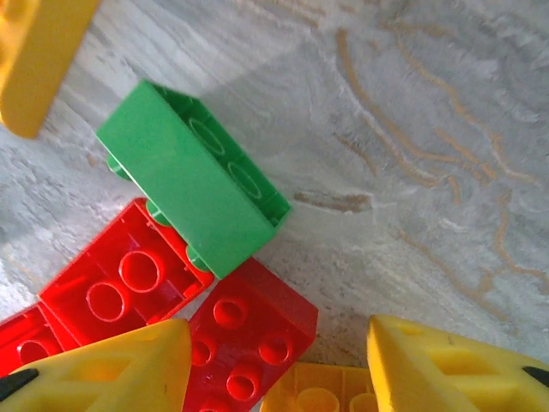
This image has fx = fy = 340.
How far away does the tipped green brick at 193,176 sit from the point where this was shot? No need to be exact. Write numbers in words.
eight centimetres
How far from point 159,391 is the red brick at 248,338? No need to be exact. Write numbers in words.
three centimetres
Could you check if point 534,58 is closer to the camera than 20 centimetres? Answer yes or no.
yes
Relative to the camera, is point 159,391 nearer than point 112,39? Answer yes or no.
yes
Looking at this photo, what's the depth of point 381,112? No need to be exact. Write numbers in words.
ten centimetres
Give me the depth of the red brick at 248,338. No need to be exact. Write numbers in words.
ten centimetres
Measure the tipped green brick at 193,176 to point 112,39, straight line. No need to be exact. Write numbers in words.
seven centimetres
